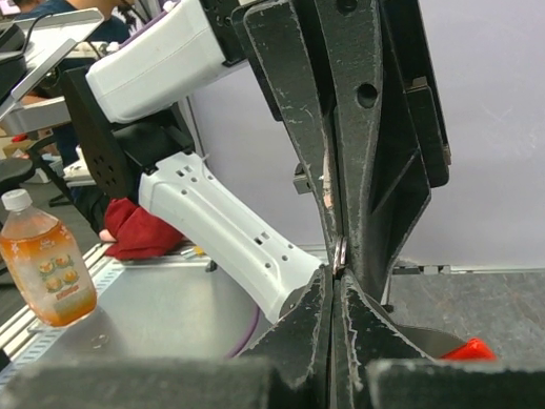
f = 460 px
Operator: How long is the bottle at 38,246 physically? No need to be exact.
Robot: In the real world, the longest dimension of the bottle at 38,246 is about 20 cm.
